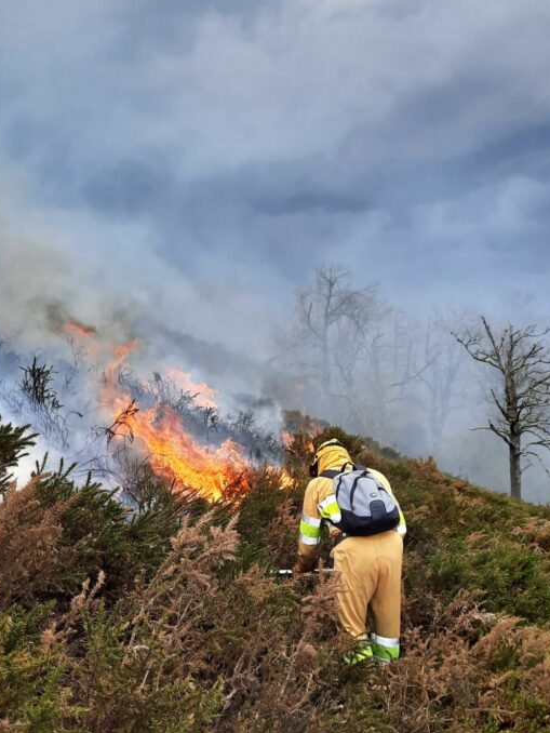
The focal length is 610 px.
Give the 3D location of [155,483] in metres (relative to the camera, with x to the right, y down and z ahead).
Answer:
(-1.11, 1.09, 5.71)

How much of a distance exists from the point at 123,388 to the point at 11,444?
68.7 feet

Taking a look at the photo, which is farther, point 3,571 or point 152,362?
point 152,362

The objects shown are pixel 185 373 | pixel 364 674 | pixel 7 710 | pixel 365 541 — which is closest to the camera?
pixel 7 710

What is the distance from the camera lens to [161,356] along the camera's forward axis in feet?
145

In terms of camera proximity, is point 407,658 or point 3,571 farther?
point 407,658

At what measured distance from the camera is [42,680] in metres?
2.57

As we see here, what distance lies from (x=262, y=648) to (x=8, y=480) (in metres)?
2.17

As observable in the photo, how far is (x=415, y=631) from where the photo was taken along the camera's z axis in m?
5.14

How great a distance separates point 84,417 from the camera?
1963 cm

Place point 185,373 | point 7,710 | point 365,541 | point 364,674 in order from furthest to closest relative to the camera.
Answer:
point 185,373, point 365,541, point 364,674, point 7,710

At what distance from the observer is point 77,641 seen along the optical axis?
3475mm

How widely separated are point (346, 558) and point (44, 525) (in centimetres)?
240

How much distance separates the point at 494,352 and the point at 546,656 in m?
18.1

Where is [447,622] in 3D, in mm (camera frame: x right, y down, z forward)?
(1603, 2368, 5572)

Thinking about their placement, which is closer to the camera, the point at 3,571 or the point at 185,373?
the point at 3,571

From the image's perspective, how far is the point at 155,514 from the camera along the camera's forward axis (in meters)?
5.16

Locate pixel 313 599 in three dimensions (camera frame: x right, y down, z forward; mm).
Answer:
(276, 1630, 4249)

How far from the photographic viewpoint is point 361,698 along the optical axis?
3.82m

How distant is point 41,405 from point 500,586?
11.6 m

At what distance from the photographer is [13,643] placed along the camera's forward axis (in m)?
3.21

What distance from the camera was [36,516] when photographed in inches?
166

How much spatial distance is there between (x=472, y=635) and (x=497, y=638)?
520 millimetres
